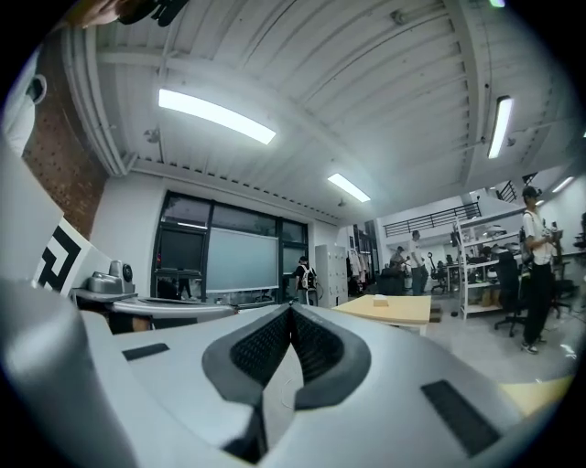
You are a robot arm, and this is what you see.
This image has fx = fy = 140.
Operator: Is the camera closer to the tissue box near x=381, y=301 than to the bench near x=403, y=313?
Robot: no
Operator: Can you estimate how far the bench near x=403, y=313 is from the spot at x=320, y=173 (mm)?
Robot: 2276 millimeters
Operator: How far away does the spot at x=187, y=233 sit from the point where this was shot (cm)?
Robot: 217.5 centimeters
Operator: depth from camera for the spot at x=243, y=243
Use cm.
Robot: 280.3 centimeters
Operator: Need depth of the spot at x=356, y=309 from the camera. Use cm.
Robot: 133.5 centimeters
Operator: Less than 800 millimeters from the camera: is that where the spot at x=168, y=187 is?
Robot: no
